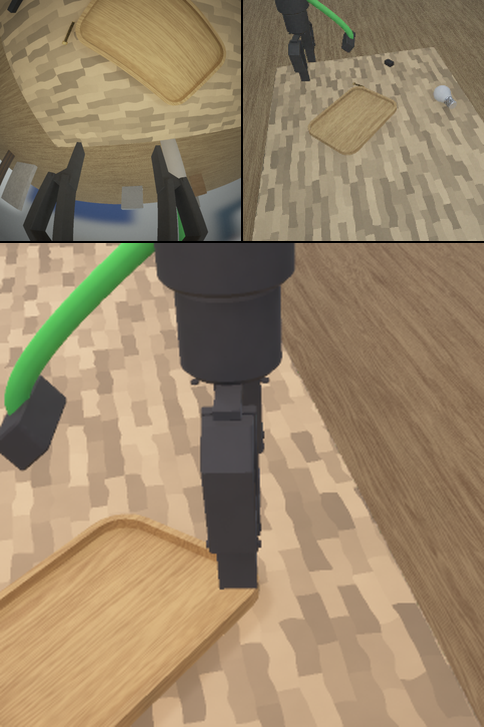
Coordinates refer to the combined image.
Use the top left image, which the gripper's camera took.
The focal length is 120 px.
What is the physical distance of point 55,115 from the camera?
0.259 m

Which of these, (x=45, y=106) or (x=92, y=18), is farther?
(x=45, y=106)

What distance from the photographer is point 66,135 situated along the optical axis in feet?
0.993

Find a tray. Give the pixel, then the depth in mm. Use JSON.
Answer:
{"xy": [155, 43], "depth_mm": 155}

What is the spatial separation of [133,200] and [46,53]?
2.464 metres

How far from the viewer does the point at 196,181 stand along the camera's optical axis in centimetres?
180.8

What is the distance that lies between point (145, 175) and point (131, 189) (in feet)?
1.905

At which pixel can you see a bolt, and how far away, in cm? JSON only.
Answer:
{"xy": [68, 34], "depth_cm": 14.4}

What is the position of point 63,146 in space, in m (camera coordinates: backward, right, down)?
(-0.336, -0.173, 0.078)

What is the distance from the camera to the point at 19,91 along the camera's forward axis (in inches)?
36.18

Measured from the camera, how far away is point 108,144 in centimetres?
31.6

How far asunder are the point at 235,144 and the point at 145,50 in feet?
7.522

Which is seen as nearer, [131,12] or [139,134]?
[131,12]

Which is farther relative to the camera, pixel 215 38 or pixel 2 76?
pixel 2 76

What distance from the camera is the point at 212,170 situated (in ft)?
6.074

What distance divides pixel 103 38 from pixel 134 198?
8.092 feet

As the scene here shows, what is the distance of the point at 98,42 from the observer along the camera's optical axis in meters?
0.159

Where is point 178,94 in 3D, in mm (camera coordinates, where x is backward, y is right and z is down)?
(-209, 111, -50)

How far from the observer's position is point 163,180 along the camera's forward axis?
90 millimetres
